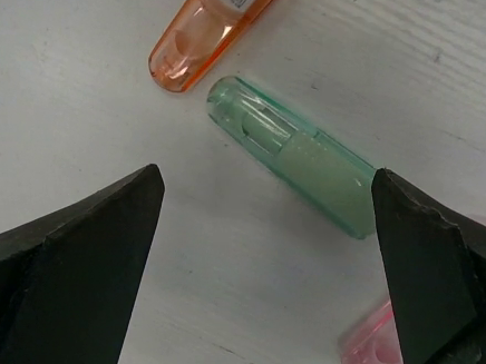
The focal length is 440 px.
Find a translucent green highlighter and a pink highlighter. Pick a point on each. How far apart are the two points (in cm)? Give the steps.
Translucent green highlighter: at (314, 163), depth: about 17.3 cm
Pink highlighter: at (371, 360), depth: about 18.1 cm
Difference across the image: about 8.7 cm
Depth difference = 18.1 - 17.3 = 0.8 cm
Distance = sqrt(difference across the image^2 + depth difference^2) = sqrt(8.7^2 + 0.8^2) = 8.7 cm
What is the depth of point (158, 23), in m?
0.18
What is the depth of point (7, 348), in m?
0.07
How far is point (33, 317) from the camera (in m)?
0.07
